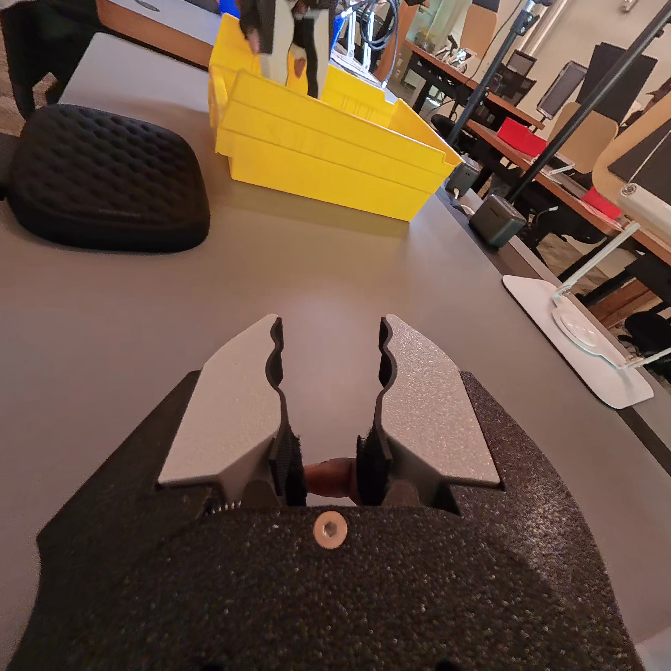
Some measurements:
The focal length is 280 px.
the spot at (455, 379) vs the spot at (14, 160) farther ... spot at (14, 160)
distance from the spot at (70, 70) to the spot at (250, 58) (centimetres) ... 63.6
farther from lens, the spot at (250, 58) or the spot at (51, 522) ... spot at (250, 58)
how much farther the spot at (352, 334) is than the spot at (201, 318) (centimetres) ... 4.7
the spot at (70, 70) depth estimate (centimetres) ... 66.0
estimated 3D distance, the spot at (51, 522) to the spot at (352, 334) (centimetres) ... 20.0
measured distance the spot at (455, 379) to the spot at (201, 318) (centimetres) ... 17.4
